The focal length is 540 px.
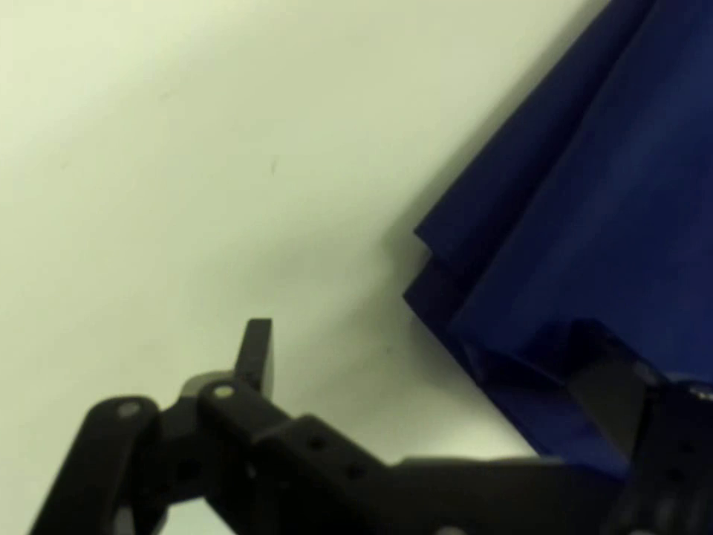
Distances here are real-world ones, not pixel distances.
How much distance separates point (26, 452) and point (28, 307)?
0.206ft

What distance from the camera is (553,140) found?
0.209m

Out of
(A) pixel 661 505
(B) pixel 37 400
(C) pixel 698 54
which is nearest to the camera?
(A) pixel 661 505

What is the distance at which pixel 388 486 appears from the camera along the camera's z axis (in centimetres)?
8.2

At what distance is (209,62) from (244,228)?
7.6cm

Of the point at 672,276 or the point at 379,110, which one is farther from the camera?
the point at 379,110

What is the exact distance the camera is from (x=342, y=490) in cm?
8.1

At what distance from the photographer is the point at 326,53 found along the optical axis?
234mm

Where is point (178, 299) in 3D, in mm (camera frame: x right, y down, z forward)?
(-76, 14, 229)

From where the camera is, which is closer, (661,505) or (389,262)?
(661,505)

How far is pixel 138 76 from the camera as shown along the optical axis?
0.236m

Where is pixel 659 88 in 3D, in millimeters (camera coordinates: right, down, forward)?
(104, -62, 197)

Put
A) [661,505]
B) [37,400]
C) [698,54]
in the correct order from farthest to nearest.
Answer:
[37,400]
[698,54]
[661,505]

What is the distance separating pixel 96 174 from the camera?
0.233 metres

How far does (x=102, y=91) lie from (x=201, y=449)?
18.9cm

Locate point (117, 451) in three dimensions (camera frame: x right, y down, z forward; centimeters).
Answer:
(-4.2, 3.2, 9.3)

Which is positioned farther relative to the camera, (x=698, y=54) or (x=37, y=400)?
(x=37, y=400)

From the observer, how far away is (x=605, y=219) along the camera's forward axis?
197 millimetres

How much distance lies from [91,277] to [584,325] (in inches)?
7.62

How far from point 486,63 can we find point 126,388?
20.5cm

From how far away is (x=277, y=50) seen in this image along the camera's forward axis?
0.235m

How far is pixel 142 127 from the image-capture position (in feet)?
0.768

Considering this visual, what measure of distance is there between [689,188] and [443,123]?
0.299ft
